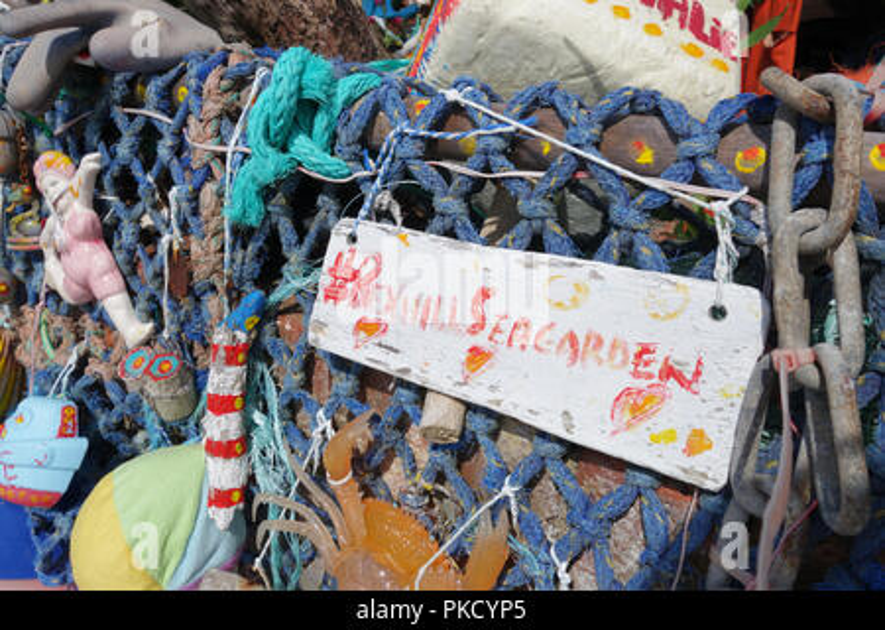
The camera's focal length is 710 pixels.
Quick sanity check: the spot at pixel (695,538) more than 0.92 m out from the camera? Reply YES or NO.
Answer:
NO
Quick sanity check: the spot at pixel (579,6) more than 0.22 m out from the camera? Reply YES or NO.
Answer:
YES
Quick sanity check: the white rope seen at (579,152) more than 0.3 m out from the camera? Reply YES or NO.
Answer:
YES
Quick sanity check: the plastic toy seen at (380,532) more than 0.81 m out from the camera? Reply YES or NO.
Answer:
NO
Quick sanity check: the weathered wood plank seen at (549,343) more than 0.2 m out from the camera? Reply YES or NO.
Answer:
YES
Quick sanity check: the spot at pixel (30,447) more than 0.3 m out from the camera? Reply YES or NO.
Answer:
YES
